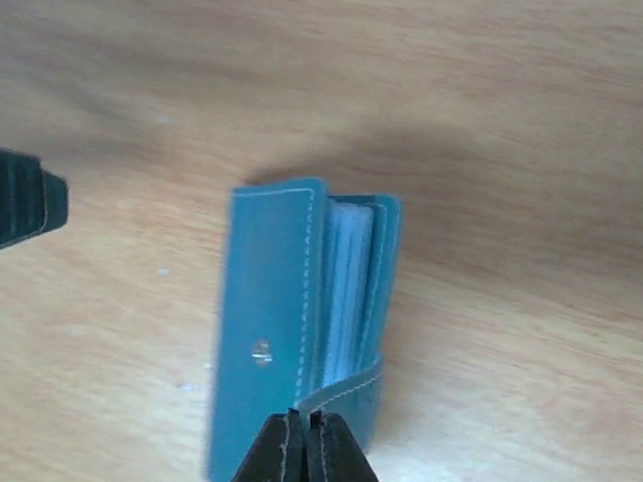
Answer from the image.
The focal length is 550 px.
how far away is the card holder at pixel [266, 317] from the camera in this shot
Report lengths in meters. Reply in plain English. The depth is 0.154 meters.
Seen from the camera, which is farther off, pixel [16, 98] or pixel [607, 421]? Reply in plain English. pixel [16, 98]
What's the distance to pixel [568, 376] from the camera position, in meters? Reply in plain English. 0.180 meters.
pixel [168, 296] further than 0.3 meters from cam no
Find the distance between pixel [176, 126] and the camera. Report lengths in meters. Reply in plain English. Roughly 0.217 meters from the viewpoint.
